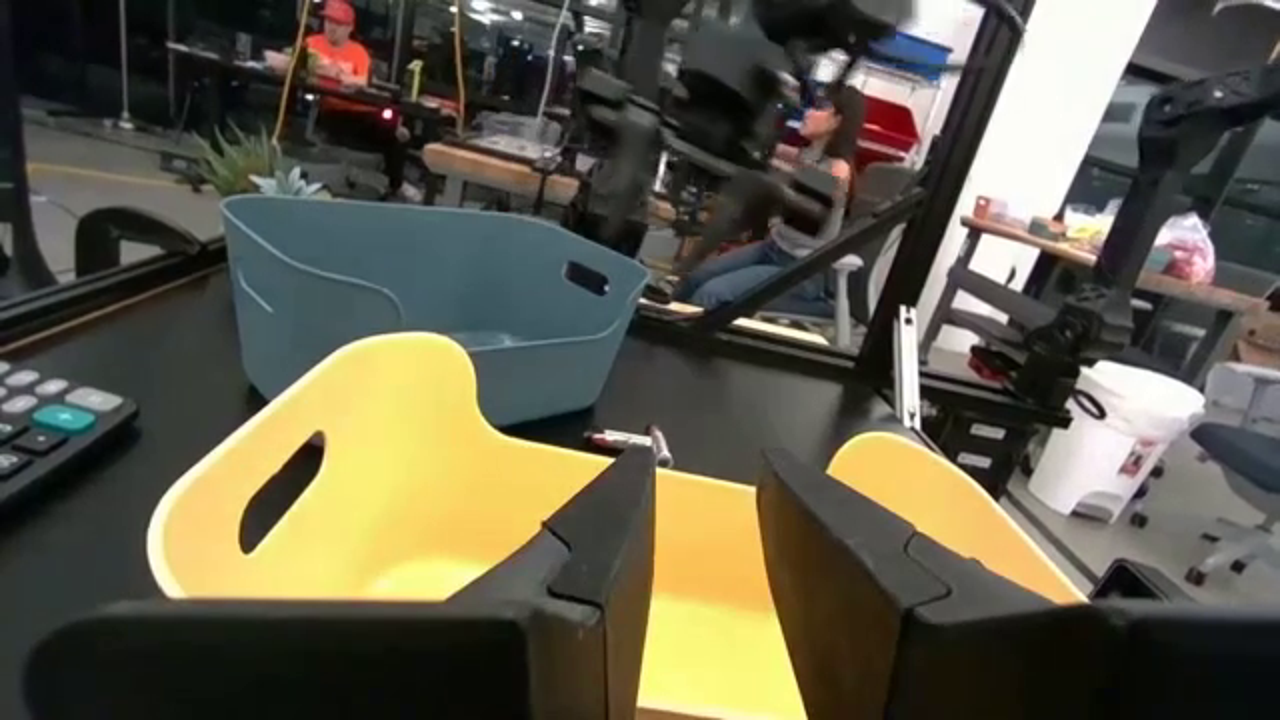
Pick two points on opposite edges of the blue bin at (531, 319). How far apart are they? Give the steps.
Real span ≈ 25.5 cm
Edges: (234, 292), (624, 331)
Apparent span = √((624 - 234)² + (331 - 292)²) = 392 px
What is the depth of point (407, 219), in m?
0.552
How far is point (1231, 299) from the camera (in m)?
2.718
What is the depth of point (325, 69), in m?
3.380
